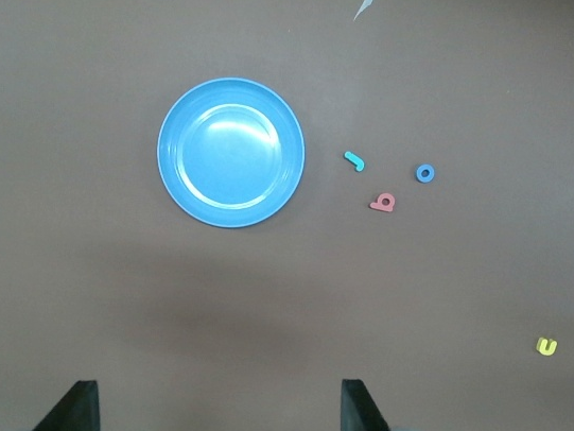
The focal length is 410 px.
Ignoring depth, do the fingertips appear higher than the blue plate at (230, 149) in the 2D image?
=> No.
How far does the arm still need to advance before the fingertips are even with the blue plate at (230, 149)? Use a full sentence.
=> Along the gripper's pointing direction, the blue plate at (230, 149) lies ahead of the fingertips by 41.6 cm.
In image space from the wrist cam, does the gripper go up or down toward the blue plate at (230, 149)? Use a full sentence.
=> From the wrist cam's viewpoint, getting the tool on the blue plate at (230, 149) means going up.
